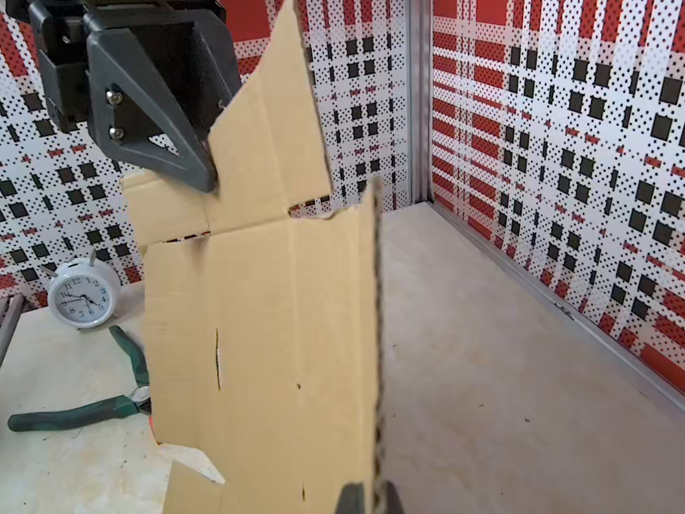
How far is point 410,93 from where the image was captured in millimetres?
812

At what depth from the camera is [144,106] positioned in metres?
0.21

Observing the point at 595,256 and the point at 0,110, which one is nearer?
the point at 595,256

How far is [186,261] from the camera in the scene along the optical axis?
230 mm

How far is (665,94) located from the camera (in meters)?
0.41

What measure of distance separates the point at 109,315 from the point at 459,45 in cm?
65.4

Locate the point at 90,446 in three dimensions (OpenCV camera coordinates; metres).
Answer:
(-0.275, 0.194, 0.485)

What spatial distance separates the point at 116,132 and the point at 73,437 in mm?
403

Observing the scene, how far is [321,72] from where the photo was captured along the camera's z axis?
746mm

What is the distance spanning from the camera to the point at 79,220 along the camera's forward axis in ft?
2.37

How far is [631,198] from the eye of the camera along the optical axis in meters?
0.48

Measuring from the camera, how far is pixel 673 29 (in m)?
0.39

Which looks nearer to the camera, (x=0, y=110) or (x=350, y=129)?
(x=0, y=110)

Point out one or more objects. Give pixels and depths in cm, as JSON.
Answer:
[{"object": "white alarm clock", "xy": [84, 293], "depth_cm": 62.8}]

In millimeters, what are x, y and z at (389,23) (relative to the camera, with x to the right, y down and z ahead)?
(81, -372, 747)

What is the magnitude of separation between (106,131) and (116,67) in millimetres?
40

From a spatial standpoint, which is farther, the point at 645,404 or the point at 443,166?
the point at 443,166

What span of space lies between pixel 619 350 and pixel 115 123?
57.5 cm
